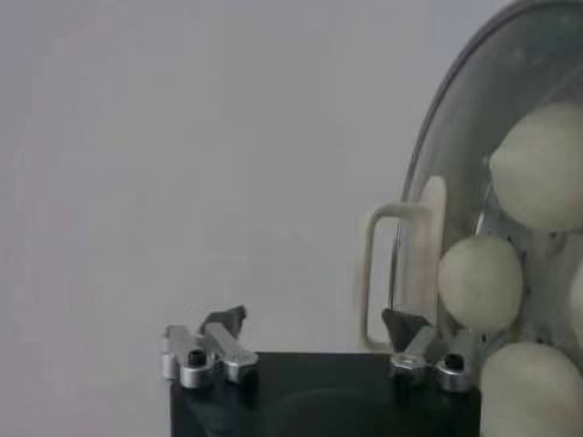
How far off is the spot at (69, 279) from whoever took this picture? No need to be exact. Close to 54 cm.
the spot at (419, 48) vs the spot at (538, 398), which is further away I think the spot at (419, 48).
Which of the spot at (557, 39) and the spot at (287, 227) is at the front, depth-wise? The spot at (557, 39), I think.
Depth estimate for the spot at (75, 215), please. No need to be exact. Estimated at 54 cm.
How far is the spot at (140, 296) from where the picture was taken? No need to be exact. It's about 54 cm away.
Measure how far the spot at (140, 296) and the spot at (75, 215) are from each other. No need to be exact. Close to 14 cm.
